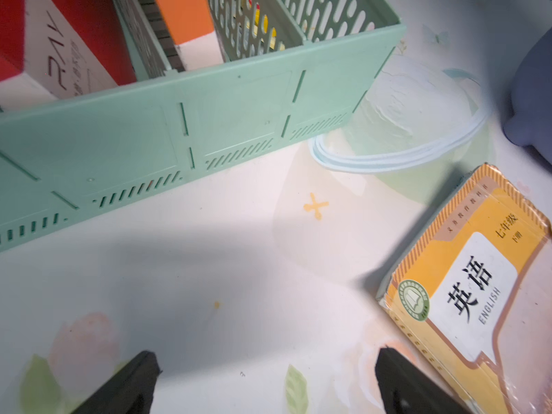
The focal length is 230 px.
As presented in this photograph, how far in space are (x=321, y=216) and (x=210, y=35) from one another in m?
0.143

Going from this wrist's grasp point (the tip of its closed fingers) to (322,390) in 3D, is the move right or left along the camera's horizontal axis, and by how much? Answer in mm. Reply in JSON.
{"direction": "right", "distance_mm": 35}

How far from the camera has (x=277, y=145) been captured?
0.685 ft

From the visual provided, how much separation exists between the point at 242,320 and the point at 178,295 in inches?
1.89

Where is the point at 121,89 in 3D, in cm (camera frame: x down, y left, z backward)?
(-4.8, 6.8, -10.2)

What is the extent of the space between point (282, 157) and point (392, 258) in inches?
5.05

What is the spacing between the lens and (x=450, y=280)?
0.205 metres

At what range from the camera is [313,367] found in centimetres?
16.2

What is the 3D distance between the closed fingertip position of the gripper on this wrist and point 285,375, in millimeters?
85

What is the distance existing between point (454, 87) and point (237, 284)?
0.340 metres

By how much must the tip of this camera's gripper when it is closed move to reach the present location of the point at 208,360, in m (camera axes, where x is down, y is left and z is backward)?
(0.042, 0.042, -0.057)

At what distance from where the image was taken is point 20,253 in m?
0.148

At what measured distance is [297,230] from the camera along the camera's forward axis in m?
0.194

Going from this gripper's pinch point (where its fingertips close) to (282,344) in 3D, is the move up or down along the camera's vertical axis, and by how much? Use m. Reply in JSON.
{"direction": "down", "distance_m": 0.038}

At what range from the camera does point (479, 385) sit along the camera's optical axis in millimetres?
178

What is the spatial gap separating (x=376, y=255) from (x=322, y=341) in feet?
0.266

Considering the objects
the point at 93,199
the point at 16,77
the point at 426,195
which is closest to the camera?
the point at 16,77

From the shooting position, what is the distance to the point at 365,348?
0.173 m

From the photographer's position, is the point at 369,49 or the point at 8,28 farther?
the point at 369,49

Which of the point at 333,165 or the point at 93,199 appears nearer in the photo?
the point at 93,199

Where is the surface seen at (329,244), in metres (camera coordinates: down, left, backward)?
(0.030, -0.045, -0.196)

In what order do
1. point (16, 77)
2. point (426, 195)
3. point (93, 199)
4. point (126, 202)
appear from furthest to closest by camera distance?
point (426, 195), point (126, 202), point (93, 199), point (16, 77)

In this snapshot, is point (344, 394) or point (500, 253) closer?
point (344, 394)

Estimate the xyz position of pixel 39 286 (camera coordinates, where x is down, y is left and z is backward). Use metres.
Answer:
(0.048, 0.155, -0.144)

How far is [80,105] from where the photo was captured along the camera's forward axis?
9.7 cm

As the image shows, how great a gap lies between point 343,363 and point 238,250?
109 mm

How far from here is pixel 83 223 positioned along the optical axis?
16.2cm
